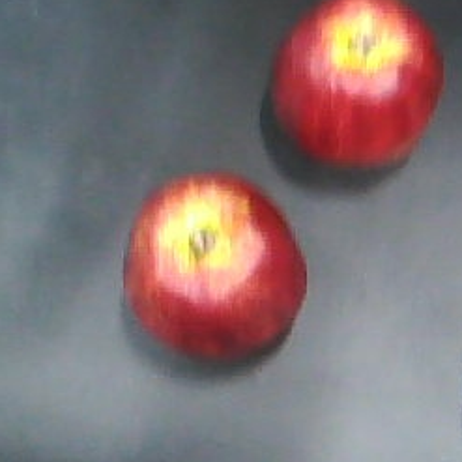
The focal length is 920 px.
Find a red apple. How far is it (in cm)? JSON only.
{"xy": [214, 264], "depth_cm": 33.9}
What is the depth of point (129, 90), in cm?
44.3
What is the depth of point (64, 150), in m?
0.43
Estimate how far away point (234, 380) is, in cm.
39.8
